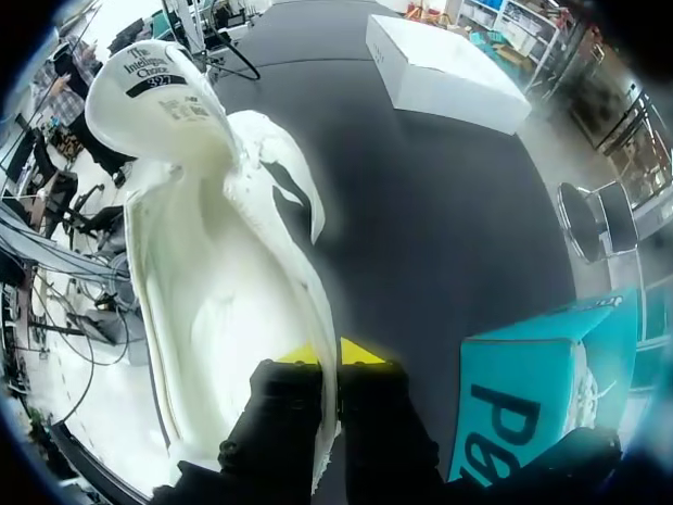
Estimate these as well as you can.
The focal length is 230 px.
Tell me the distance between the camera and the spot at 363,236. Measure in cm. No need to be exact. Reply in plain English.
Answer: The distance from the camera to the spot at 363,236 is 26 cm.
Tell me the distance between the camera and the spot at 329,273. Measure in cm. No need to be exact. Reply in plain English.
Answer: The distance from the camera to the spot at 329,273 is 25 cm.
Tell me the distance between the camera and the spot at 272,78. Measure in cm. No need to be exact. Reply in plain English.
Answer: The distance from the camera to the spot at 272,78 is 37 cm.
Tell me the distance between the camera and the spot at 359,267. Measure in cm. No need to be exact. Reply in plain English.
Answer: The distance from the camera to the spot at 359,267 is 25 cm.
